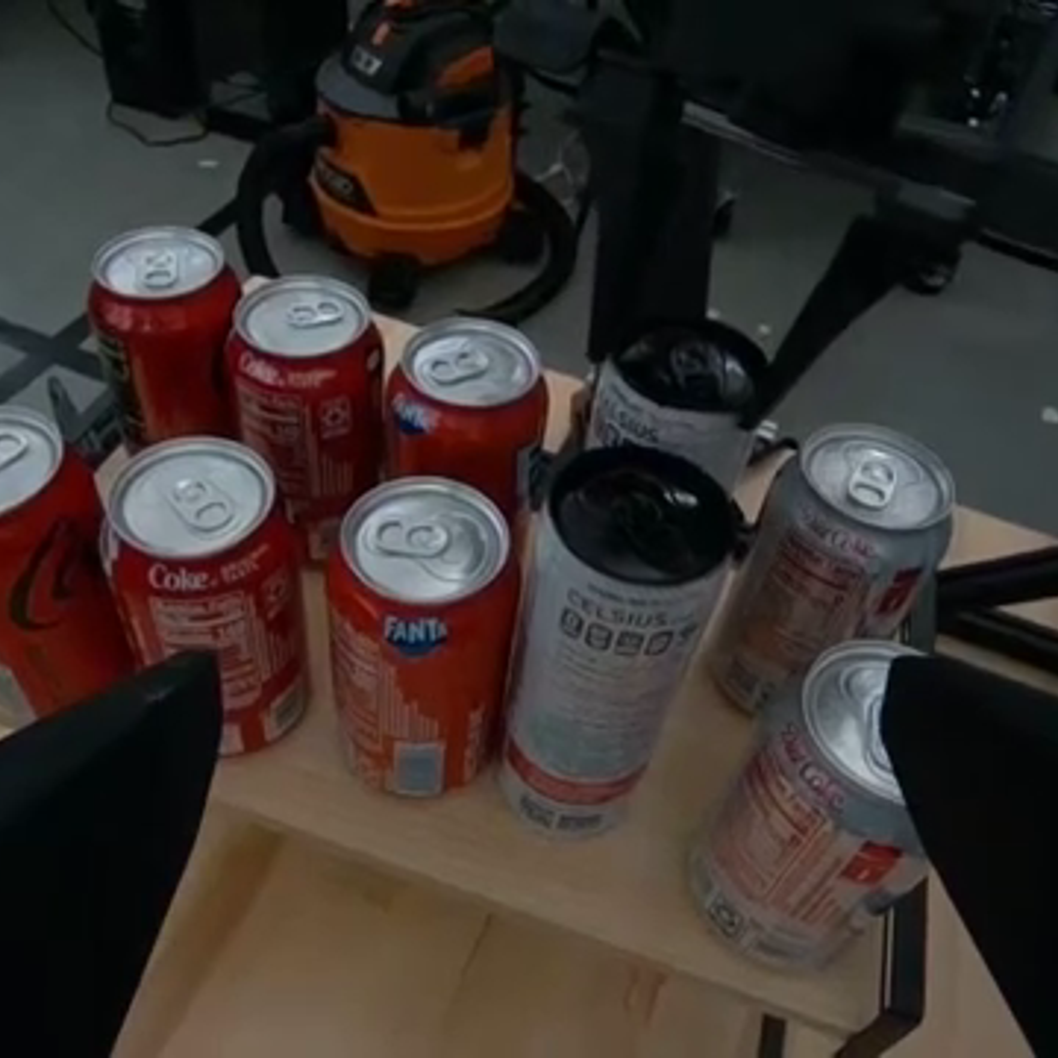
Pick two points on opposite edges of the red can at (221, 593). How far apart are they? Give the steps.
True span ≈ 5.9 cm
Edge pixels: (125, 621), (297, 571)
Apparent span = √((297 − 125)² + (621 − 571)²) = 179 px
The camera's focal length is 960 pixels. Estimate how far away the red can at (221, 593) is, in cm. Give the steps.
Depth = focal length × true span / apparent span = 960 × 5.9 / 179 = 31.6 cm
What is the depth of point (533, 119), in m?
2.764
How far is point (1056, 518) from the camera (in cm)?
187.9
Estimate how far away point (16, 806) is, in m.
0.068
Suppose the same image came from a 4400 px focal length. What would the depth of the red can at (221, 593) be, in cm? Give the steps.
Depth = focal length × true span / apparent span = 4400 × 5.9 / 179 = 145.0 cm
